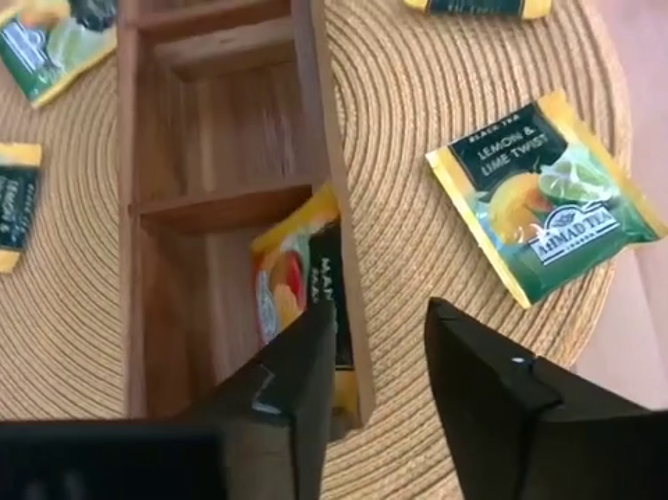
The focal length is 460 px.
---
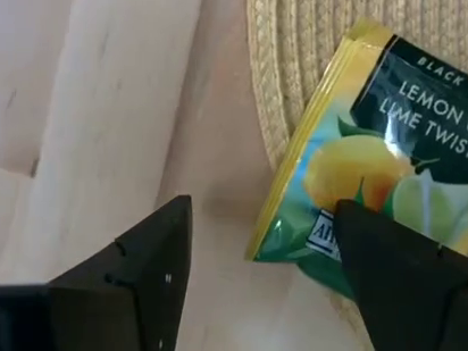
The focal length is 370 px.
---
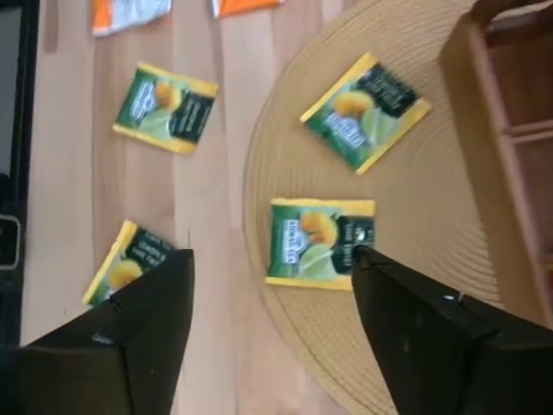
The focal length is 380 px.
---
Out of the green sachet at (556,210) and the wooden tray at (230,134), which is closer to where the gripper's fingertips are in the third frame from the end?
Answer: green sachet
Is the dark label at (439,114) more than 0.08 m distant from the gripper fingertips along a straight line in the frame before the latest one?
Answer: no
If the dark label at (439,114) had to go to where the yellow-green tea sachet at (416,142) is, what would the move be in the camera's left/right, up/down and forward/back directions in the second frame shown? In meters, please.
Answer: left by 0.006, then down by 0.008, then forward by 0.001
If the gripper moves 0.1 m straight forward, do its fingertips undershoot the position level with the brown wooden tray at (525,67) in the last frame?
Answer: yes
